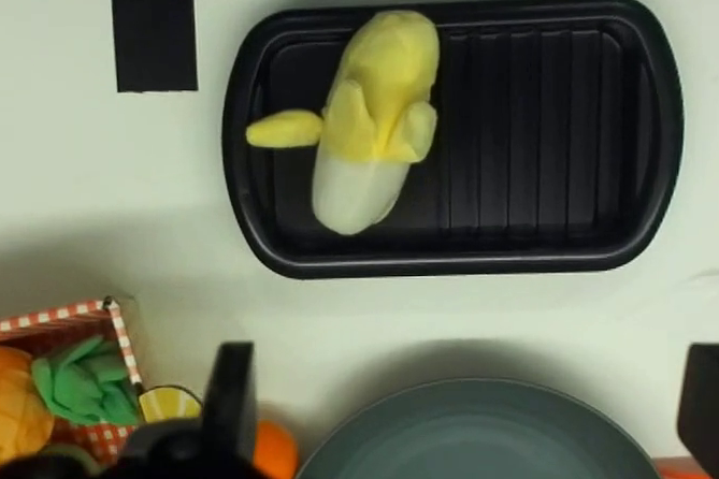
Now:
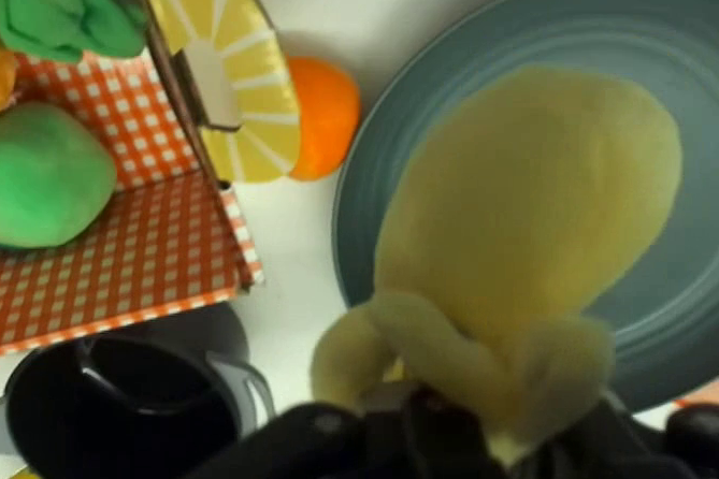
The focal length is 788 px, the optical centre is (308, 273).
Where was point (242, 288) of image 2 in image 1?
out of view
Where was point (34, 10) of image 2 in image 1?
[71, 393]
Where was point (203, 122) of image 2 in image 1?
hidden
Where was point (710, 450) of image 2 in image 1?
on the gripper
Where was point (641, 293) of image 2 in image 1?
out of view
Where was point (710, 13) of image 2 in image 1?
[553, 410]
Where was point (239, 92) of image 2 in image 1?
hidden
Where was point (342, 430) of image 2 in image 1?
on the gripper
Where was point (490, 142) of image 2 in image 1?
out of view
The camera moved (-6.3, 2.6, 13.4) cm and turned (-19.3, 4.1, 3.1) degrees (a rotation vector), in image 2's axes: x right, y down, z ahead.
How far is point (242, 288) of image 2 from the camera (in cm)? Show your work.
Same point in image 1: out of view, so can't triangulate
Depth ≈ 33.2 cm
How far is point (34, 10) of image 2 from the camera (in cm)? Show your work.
Same point in image 1: (71, 393)
Lens distortion: small
Without the rotation = (71, 393) rotated by (19.3, -4.1, -3.1) degrees = (7, 139)
Parallax in y = 139 - 10 = 129 px
Pixels from centre = 139 - 273 = -134 px
Depth = (focal length · move down - pixels from centre · move ahead) / parallax = (788 · 2.6 - (-134) · 13.4) / 129 = (2048.8 - (-1795.6)) / 129 = 3844.4 / 129 = 29.8 cm
